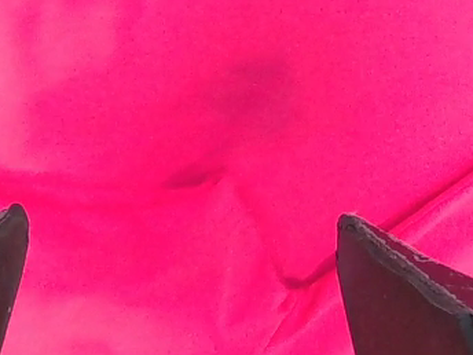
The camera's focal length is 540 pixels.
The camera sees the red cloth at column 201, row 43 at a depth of twenty-three centimetres.
